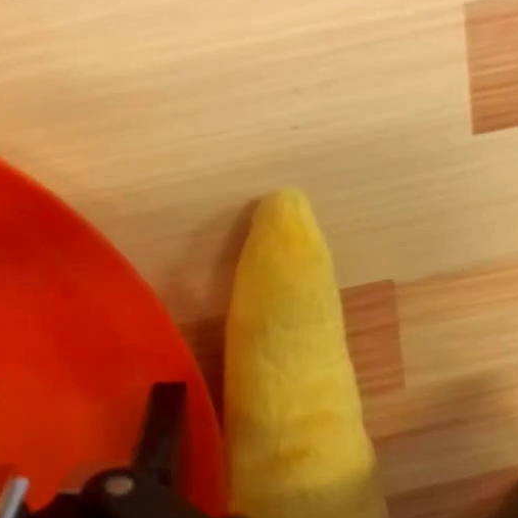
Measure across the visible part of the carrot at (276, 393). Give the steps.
Real span ≈ 3.3 cm
Endpoints: (223, 405), (356, 377)
Span in pixels = √((356 - 223)² + (405 - 377)²) = 136 px
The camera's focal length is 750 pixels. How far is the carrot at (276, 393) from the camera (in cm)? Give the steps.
Depth = focal length × real span / span in pixels = 750 × 3.3 / 136 = 18.2 cm
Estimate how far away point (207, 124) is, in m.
0.18
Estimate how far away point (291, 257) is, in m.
0.17
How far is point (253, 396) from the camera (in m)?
0.17
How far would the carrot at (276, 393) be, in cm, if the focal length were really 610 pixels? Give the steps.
Depth = focal length × real span / span in pixels = 610 × 3.3 / 136 = 14.8 cm
